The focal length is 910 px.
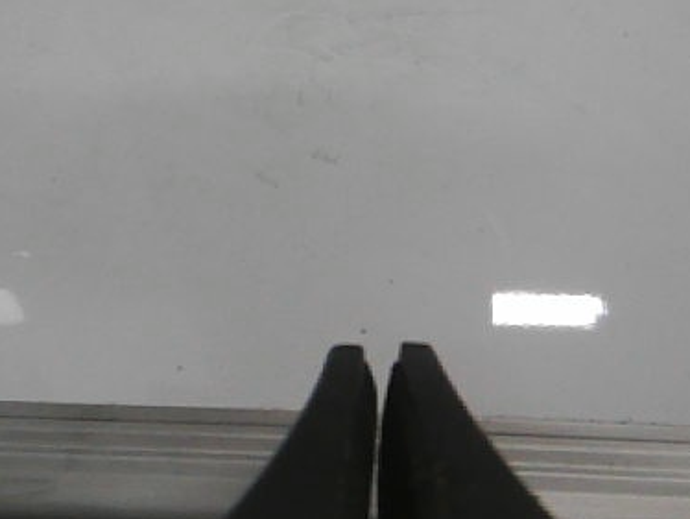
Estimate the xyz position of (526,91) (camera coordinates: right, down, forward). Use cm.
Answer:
(3.5, -3.2, 17.0)

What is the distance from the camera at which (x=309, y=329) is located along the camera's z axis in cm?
17.8

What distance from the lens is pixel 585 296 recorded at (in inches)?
6.78

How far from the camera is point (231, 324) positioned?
0.588 feet

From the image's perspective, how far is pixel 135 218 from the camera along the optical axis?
0.590ft

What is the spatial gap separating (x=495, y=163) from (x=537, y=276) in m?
0.02

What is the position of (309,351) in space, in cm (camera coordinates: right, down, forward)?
(-0.7, 1.8, 17.9)

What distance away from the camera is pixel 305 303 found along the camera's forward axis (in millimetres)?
177

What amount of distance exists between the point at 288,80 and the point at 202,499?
81 millimetres

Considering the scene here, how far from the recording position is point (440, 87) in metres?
0.17

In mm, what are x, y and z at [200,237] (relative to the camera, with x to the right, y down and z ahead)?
(-28, -4, 179)

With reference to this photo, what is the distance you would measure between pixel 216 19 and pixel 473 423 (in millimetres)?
110

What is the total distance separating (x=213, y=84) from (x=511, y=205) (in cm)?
6.3

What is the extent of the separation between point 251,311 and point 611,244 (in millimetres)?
70

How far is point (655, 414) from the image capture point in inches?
6.81

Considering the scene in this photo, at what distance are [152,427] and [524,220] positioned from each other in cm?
8.2

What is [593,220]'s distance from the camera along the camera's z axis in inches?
6.72

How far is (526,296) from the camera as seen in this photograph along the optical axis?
0.17 meters
